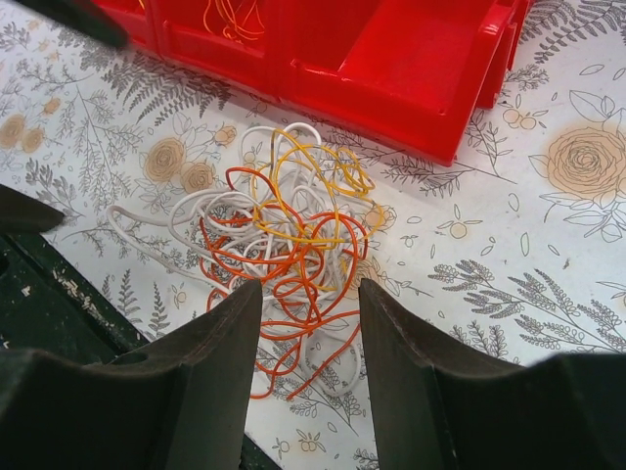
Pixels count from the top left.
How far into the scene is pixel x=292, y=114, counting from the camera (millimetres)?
280
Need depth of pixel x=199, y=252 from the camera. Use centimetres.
27
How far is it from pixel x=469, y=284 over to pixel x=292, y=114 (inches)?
7
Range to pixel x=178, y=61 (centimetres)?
29
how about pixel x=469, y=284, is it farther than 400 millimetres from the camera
Nope
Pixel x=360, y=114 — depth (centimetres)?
22
